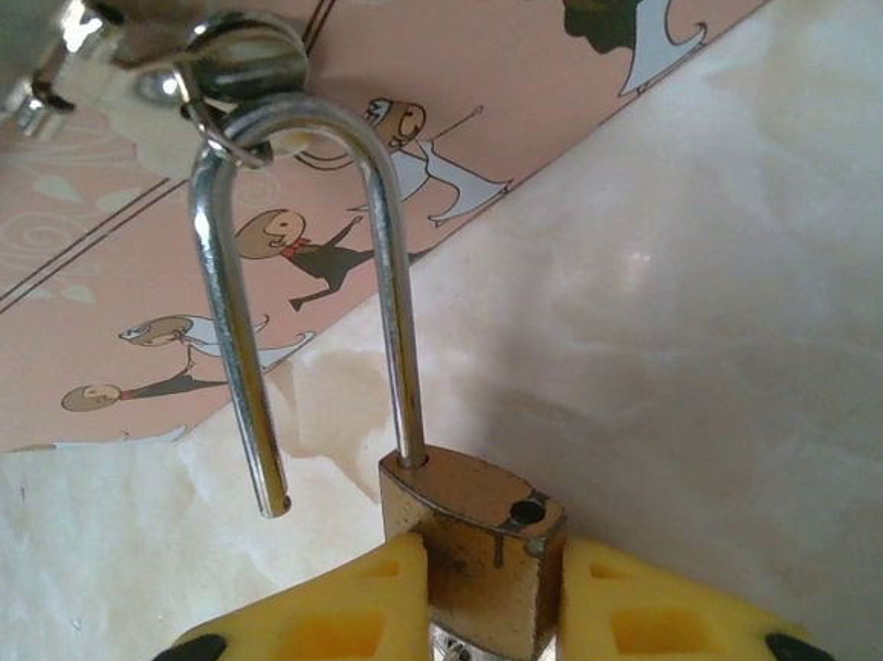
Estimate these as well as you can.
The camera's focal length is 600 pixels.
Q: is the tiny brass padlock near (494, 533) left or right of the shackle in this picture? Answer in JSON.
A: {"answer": "right"}
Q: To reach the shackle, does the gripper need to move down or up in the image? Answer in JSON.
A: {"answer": "up"}
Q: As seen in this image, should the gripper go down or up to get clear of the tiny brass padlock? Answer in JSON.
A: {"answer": "down"}
